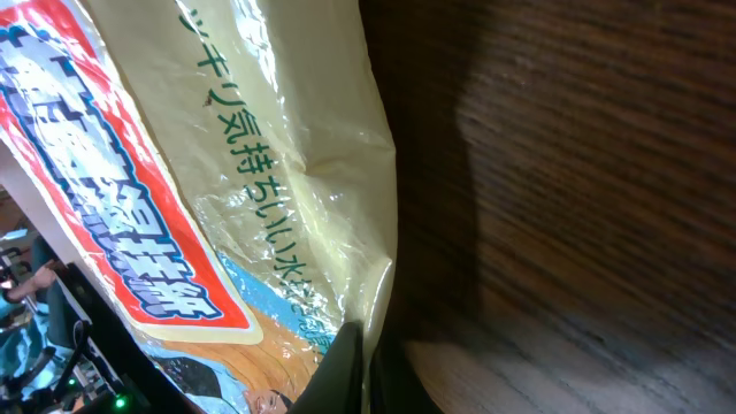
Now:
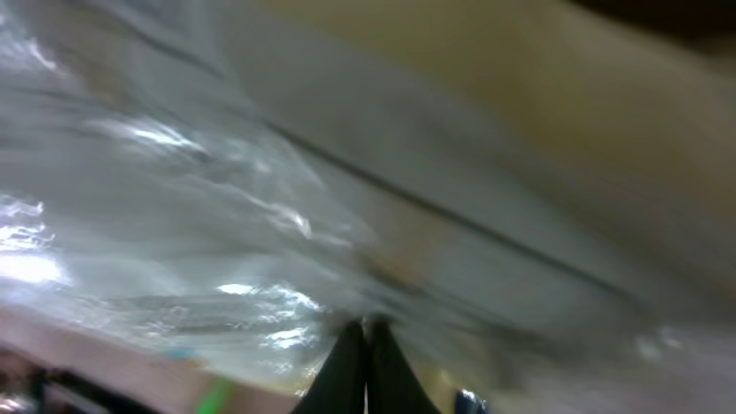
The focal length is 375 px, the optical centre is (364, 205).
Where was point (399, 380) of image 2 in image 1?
on the gripper
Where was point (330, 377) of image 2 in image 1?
on the gripper
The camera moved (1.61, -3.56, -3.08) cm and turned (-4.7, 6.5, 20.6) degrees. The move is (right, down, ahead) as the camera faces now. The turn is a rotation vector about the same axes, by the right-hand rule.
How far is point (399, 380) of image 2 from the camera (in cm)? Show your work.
In image 1: it moves with the camera, so can't triangulate
Depth ≈ 6.4 cm
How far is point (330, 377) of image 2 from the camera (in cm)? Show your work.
In image 1: it moves with the camera, so can't triangulate
Depth ≈ 6.5 cm
